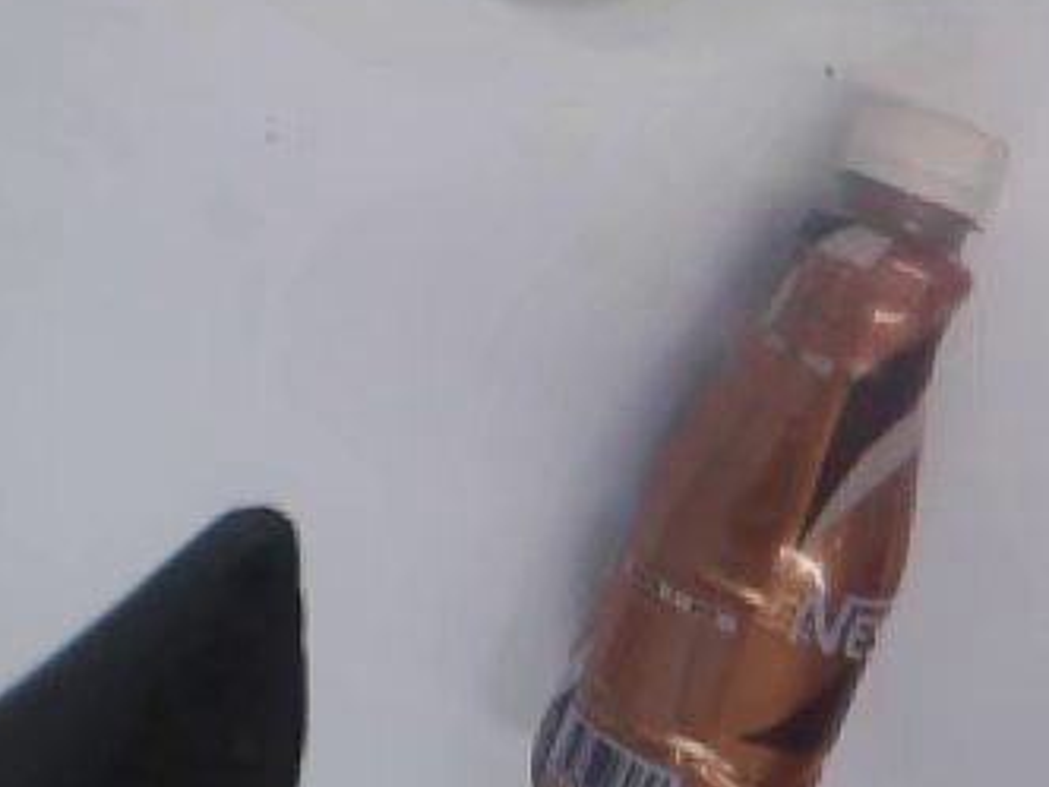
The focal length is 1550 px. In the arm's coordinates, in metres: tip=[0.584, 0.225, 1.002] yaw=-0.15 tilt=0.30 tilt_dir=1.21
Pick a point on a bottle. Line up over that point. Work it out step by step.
Bottle: at (766, 526)
Where the gripper would land: (620, 274)
Offset right in the picture ~ 0.027 m
Offset up in the picture ~ -0.042 m
Picture right, in the arm's axes = (cos(yaw), sin(yaw)) = (cos(-0.15), sin(-0.15)) = (0.989, -0.149)
Picture up, in the arm's axes = (-sin(yaw), cos(yaw)) = (0.149, 0.989)
Move = offset right * picture right + offset up * picture up = 0.027 * (0.989, -0.149) + (-0.042) * (0.149, 0.989) = (0.020, -0.046) m
Target = tip + move = (0.584, 0.225) + (0.020, -0.046) = (0.604, 0.179) m
Length of the move = sqrt(0.020**2 + (-0.046)**2) = 0.050 m
Lined up already (within 0.02 m)? 0.050 >= 0.02, so no
